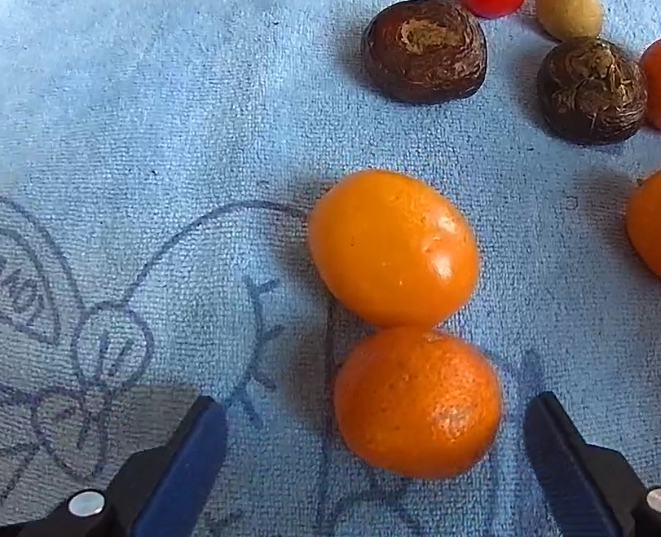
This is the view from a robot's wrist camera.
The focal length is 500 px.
depth of the surface at (x=411, y=335) = 10.4 cm
depth of the surface at (x=427, y=63) = 13.8 cm
depth of the surface at (x=447, y=342) = 10.2 cm
depth of the surface at (x=433, y=414) = 9.4 cm
depth of the surface at (x=470, y=173) = 14.7 cm
